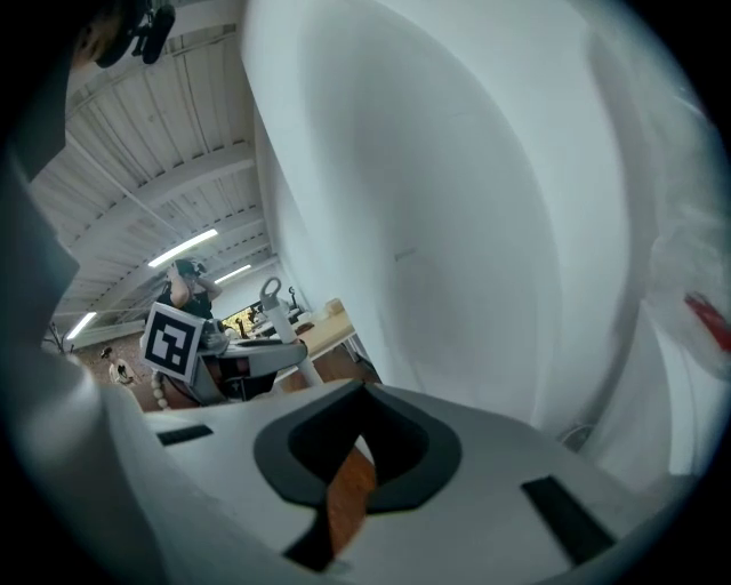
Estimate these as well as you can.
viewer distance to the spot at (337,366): 2.1 m
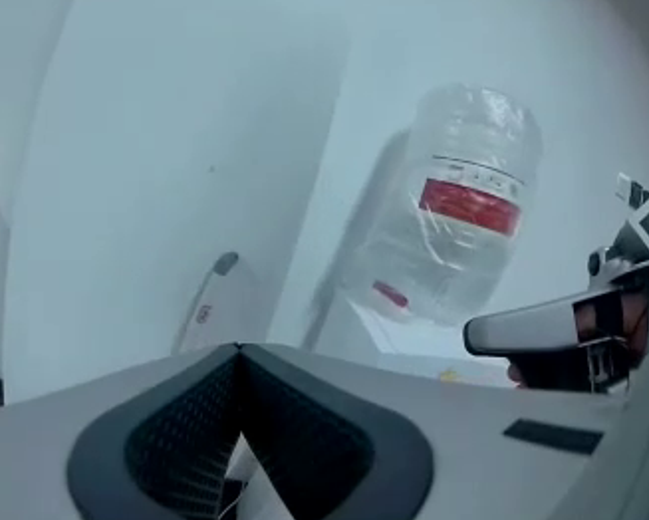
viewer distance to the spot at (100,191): 0.4 m
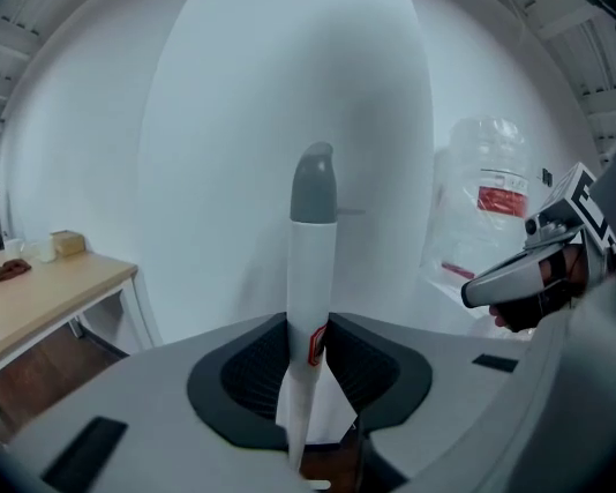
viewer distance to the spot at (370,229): 0.3 m
